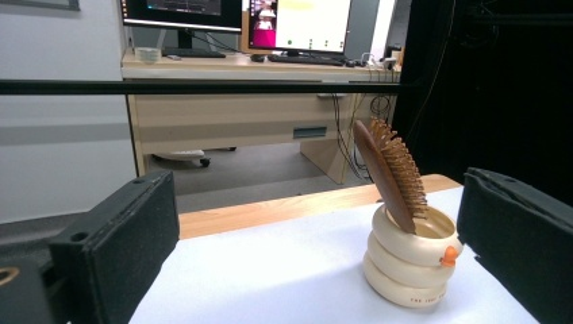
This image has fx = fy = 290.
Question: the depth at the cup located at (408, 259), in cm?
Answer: 32.1 cm

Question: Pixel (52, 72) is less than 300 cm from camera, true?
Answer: yes

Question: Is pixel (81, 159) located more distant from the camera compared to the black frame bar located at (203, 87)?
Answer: yes

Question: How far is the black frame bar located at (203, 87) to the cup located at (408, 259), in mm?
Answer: 917 mm

